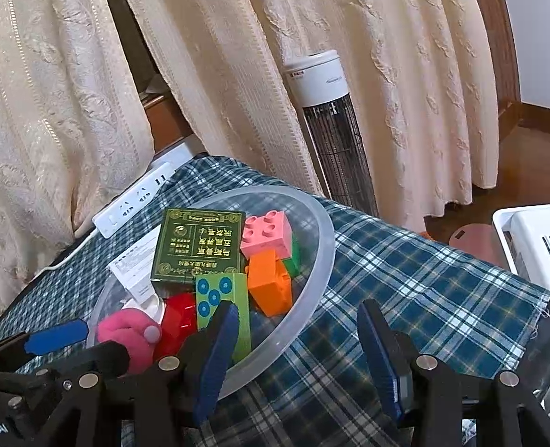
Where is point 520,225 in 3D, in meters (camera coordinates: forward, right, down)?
(0.294, 0.334, 0.001)

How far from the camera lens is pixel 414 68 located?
2.510ft

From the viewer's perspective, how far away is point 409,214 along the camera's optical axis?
3.045 ft

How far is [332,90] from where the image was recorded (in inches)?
20.81

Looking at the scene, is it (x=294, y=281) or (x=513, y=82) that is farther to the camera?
(x=513, y=82)

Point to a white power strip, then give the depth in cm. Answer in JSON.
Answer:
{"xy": [133, 205], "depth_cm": 49.6}

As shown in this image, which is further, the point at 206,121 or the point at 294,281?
the point at 206,121

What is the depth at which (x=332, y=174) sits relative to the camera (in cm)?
65.0

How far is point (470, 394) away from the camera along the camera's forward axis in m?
0.058

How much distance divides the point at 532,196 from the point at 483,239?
0.444 m

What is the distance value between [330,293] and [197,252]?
0.096 m

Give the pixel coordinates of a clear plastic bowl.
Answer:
(320,243)

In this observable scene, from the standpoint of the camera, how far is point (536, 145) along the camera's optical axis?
1.257m

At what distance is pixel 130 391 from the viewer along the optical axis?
0.224ft

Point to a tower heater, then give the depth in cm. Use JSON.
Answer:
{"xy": [335, 134], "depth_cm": 60.1}

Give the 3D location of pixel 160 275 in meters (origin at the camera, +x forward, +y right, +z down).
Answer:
(0.184, -0.078, 0.034)

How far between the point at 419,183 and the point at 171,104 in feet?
2.940

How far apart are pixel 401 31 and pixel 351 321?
91.2 cm

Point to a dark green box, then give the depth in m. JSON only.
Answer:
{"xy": [199, 248], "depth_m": 0.202}

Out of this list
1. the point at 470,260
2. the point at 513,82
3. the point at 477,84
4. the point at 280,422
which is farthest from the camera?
the point at 513,82

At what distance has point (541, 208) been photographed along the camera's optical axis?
286mm
